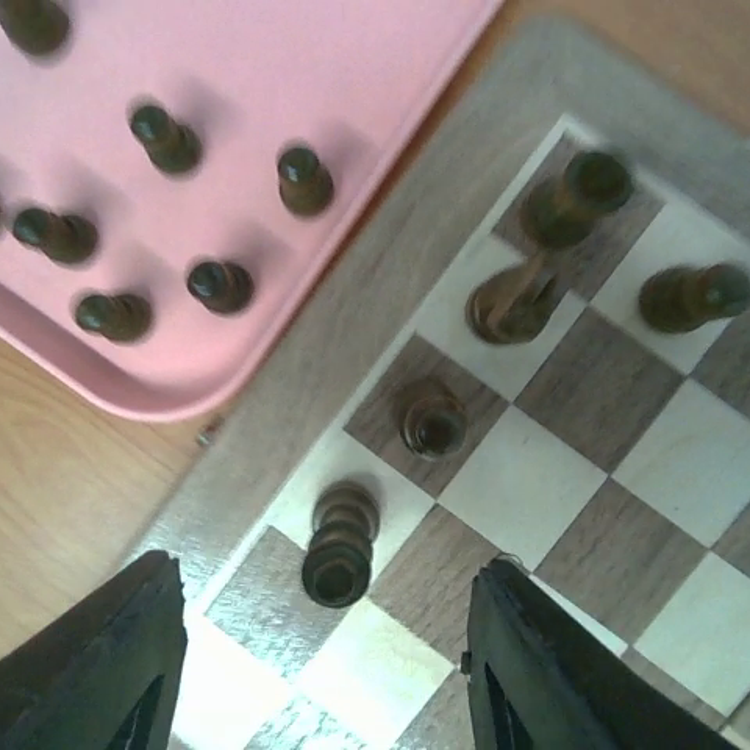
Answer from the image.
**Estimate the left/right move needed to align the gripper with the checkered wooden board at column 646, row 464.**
I'd say 0.076 meters to the right.

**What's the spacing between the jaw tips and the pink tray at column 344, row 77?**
About 0.143 meters.

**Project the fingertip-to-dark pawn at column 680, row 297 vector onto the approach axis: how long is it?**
Estimated 0.056 meters.

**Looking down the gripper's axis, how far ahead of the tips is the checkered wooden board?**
About 0.055 meters along the axis.

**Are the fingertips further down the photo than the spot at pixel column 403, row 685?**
No.

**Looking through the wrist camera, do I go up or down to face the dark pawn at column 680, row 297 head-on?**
The answer is up.

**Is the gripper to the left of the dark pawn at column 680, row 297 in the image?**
Yes

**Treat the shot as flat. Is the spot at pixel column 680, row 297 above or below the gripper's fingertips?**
In the shot, the spot at pixel column 680, row 297 is above the gripper's fingertips.

